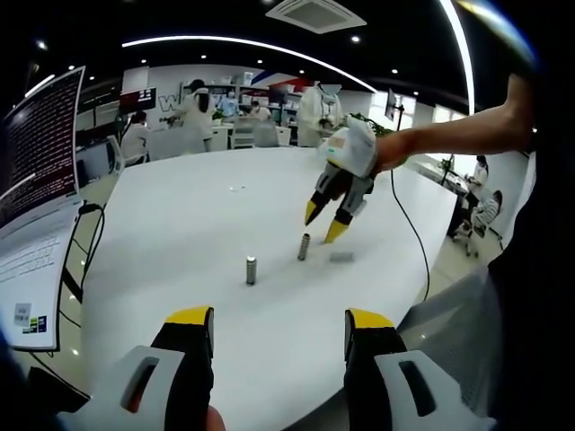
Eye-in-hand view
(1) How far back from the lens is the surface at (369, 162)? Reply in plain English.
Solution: Roughly 24.0 centimetres from the viewpoint.
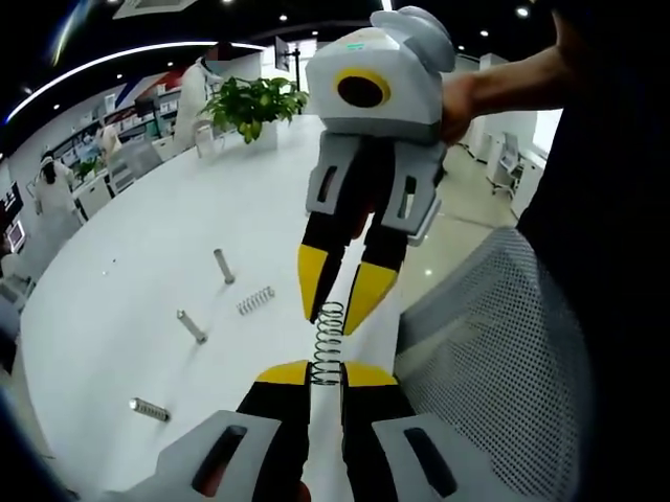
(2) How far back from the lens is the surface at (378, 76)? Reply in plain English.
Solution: Roughly 7.4 centimetres from the viewpoint.
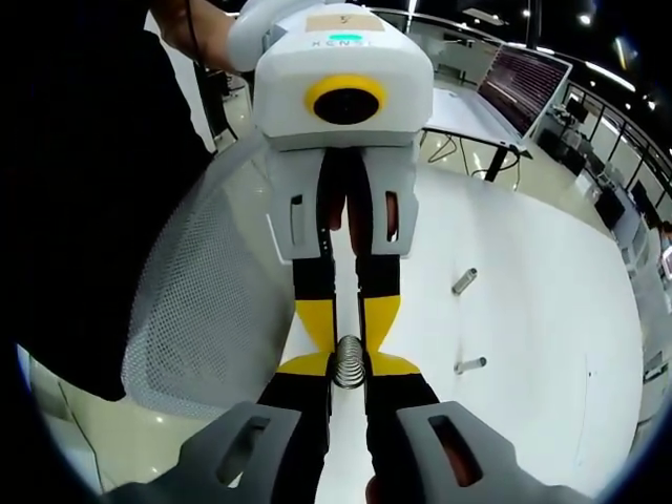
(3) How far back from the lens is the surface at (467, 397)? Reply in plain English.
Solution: Roughly 21.2 centimetres from the viewpoint.
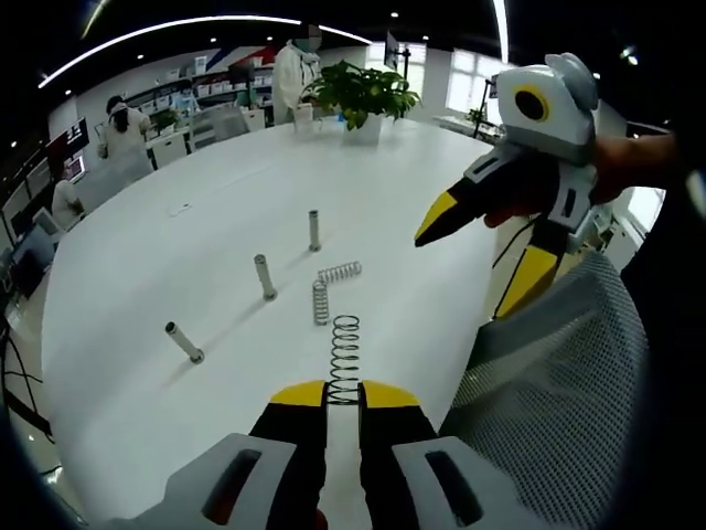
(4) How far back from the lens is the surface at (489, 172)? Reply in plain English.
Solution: Roughly 14.5 centimetres from the viewpoint.
